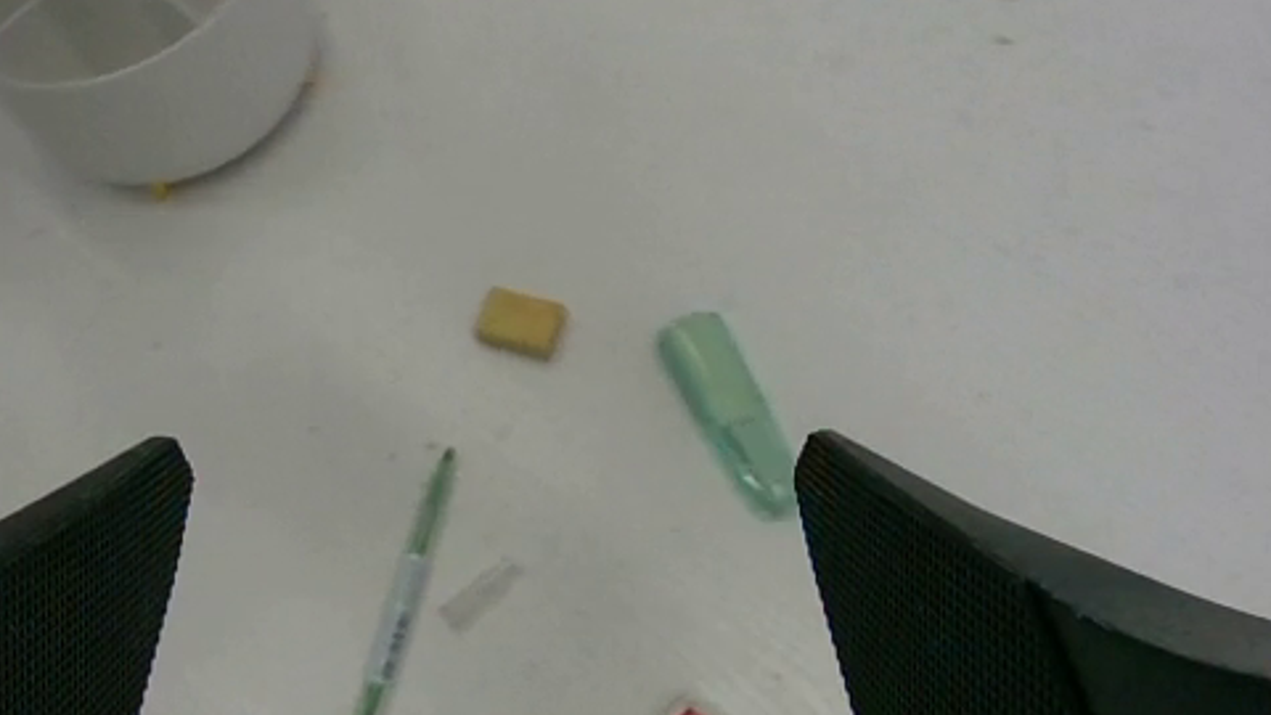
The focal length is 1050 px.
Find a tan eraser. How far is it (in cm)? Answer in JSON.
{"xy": [517, 319], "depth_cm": 42.4}
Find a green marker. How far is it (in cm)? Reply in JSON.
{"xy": [729, 409], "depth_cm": 39.4}
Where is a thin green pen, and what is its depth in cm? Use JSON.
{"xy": [393, 631], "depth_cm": 38.7}
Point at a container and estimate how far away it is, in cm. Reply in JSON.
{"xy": [162, 104], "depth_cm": 42.3}
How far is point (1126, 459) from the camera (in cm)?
37.7
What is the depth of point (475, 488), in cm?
40.7
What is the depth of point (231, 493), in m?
0.42
